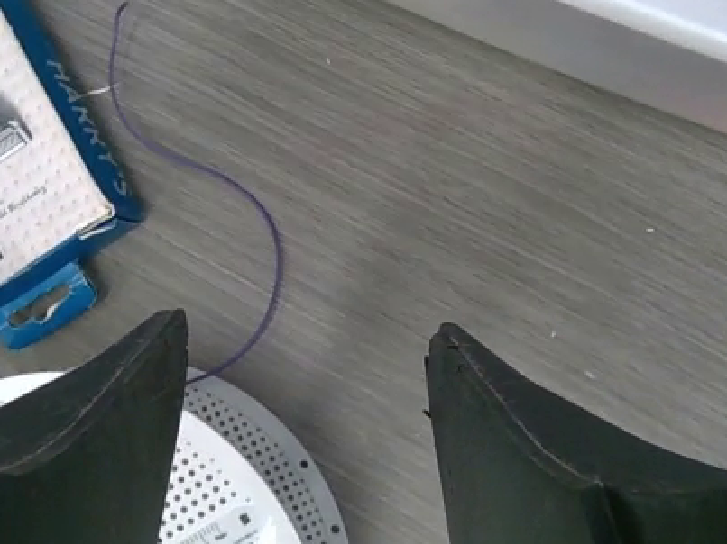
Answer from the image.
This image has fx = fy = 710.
- camera-to-spot at x=614, y=265 distance (cm): 30
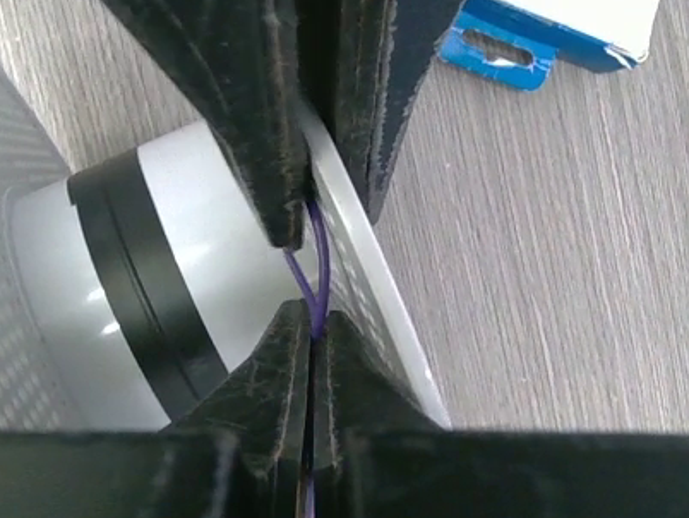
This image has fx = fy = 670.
- camera-to-spot at x=103, y=410 distance (cm): 15
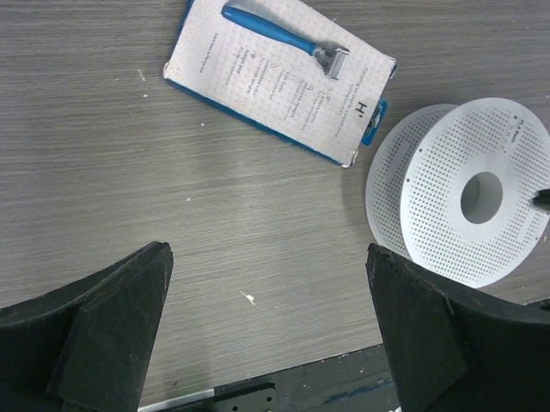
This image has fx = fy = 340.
- camera-to-spot at x=466, y=108 distance (cm): 32
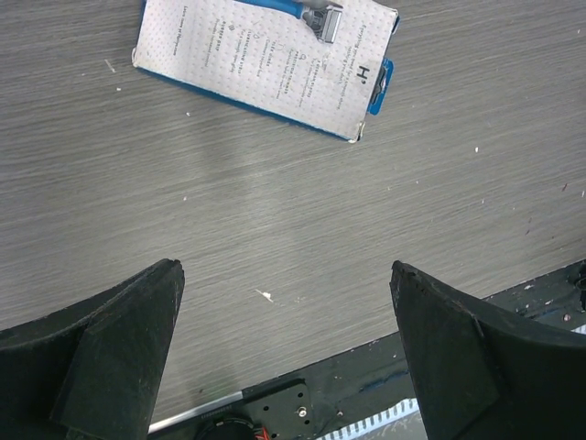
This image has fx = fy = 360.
- camera-to-spot at x=390, y=386 distance (cm): 44
